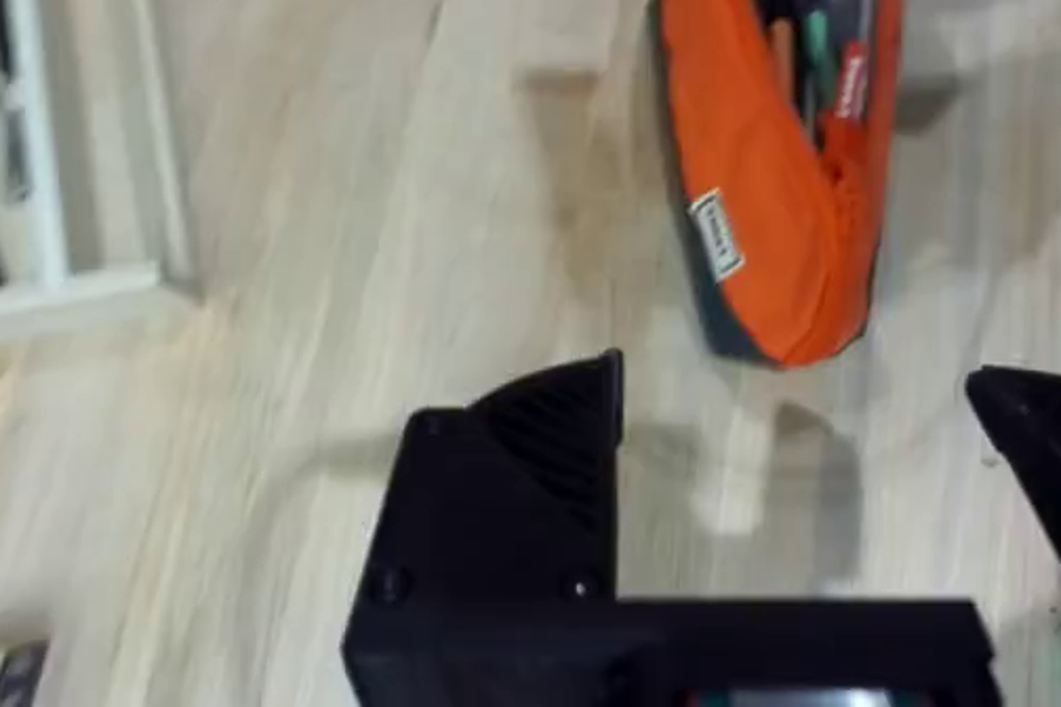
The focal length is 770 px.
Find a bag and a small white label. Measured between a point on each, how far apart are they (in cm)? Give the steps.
Bag: at (779, 179), depth ≈ 30.1 cm
Small white label: at (708, 211), depth ≈ 34.2 cm
Gap across the image ≈ 2.4 cm
Depth gap = 34.2 - 30.1 = 4.1 cm
Distance = sqrt(gap across the image^2 + depth gap^2) = sqrt(2.4^2 + 4.1^2) = 4.8 cm
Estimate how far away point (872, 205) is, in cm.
30.6
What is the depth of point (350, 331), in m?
0.360
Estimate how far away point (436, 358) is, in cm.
36.2
